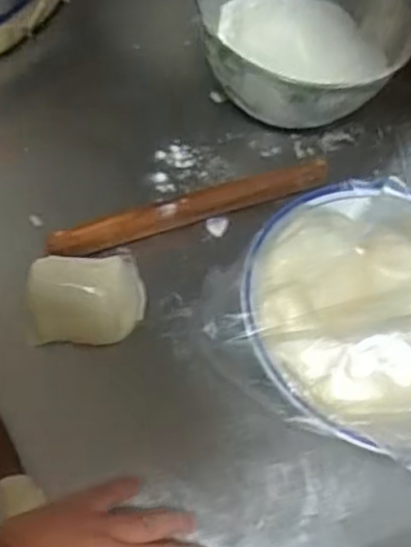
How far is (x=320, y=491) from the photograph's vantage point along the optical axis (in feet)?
1.557

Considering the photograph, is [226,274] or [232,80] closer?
[226,274]

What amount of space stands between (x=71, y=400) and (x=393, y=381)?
26.2 cm

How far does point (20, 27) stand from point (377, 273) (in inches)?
17.18

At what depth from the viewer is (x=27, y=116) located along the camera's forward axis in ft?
2.354

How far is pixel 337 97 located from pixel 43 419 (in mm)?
376

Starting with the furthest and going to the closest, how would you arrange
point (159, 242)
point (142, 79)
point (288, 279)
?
1. point (142, 79)
2. point (159, 242)
3. point (288, 279)

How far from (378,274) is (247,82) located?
0.220 metres

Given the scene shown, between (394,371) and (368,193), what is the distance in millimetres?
178

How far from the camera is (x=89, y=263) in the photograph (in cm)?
51.3

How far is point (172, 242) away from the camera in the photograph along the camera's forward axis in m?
0.587

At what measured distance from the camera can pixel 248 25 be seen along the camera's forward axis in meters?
0.694

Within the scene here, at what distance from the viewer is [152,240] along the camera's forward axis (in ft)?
1.904

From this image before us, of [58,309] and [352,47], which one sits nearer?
[58,309]

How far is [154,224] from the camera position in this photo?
0.574 meters

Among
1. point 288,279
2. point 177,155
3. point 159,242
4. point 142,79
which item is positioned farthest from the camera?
point 142,79

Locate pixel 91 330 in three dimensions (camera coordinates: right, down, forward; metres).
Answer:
(-0.090, 0.045, 0.510)

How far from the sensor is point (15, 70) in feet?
2.314

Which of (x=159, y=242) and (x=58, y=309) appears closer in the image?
(x=58, y=309)

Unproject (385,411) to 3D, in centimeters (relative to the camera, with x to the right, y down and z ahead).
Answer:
(11.2, 8.6, 40.3)

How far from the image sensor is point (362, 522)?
46.4 centimetres

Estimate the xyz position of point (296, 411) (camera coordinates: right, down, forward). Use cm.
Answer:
(5.9, 8.9, 41.6)

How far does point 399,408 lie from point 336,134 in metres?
0.349
